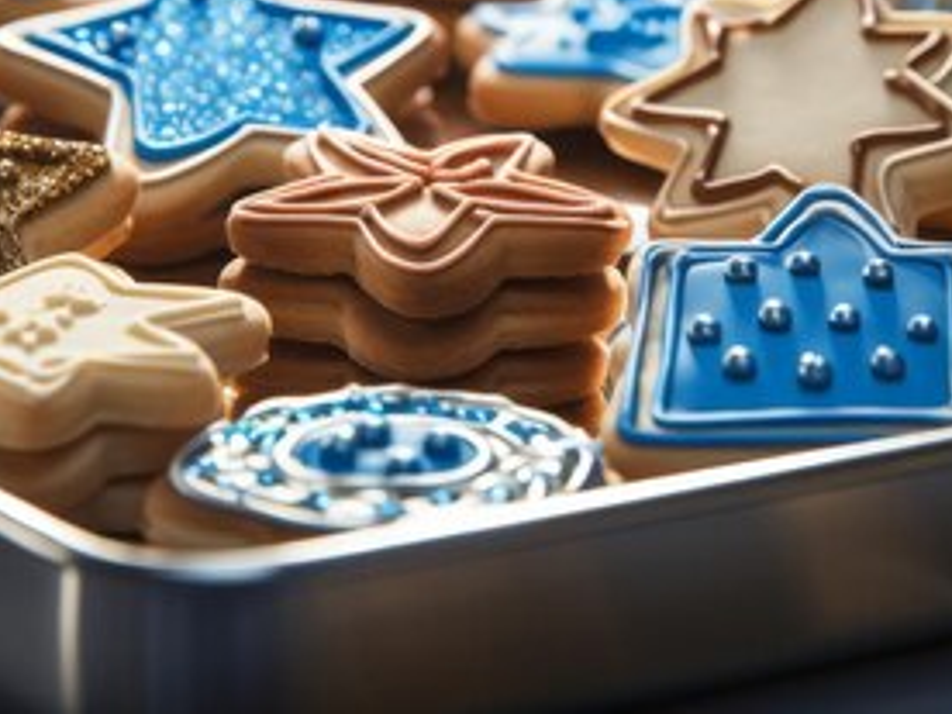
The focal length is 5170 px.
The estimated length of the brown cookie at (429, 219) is 0.063 m.
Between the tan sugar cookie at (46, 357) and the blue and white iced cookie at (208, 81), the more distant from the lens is the blue and white iced cookie.
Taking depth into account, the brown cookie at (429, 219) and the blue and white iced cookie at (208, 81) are 0.097 m apart.
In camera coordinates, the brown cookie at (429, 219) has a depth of 0.808 m.
